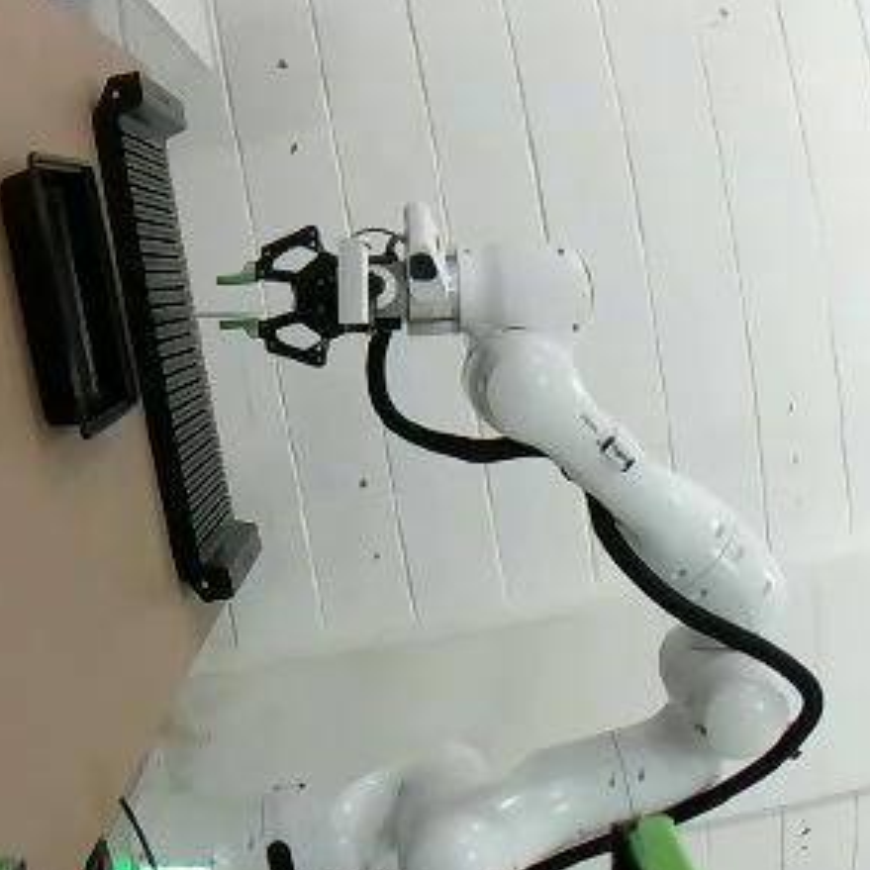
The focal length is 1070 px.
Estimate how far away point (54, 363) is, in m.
0.664
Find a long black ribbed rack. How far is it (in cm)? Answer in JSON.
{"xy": [138, 111], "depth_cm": 89.3}
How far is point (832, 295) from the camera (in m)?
2.030
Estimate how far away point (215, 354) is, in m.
2.138
